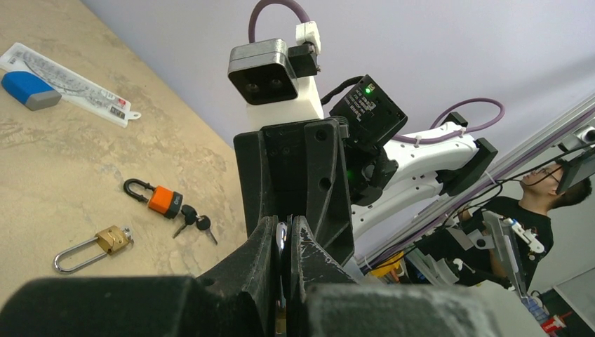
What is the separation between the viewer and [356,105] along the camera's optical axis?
0.278 metres

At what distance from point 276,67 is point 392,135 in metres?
0.153

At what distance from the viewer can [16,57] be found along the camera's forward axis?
1.451ft

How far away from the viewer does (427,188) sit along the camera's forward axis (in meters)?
0.500

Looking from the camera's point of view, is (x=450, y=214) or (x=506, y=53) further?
(x=450, y=214)

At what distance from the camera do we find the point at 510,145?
71.2 centimetres

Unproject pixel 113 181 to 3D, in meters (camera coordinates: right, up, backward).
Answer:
(-0.271, -0.014, -0.429)

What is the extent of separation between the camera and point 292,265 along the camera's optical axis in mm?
89

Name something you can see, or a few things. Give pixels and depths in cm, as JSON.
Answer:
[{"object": "orange padlock", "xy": [165, 202], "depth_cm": 45.2}]

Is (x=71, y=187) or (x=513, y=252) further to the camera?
(x=513, y=252)

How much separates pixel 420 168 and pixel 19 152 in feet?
1.657

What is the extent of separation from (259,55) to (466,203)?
2.452 feet

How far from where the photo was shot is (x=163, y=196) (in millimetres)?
455

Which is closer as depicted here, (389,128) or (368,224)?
(389,128)

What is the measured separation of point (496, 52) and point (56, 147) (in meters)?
0.821

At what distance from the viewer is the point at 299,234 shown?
11.5 cm

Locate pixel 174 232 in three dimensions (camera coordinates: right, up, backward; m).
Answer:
(-0.192, -0.092, -0.452)

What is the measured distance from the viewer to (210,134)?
74.6cm
